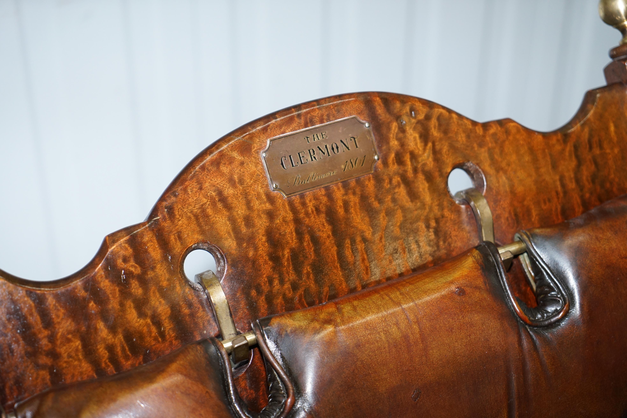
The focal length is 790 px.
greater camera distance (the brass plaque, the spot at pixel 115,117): The spot at pixel 115,117.
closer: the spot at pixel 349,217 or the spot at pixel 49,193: The spot at pixel 349,217.
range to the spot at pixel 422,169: 72.2 cm.
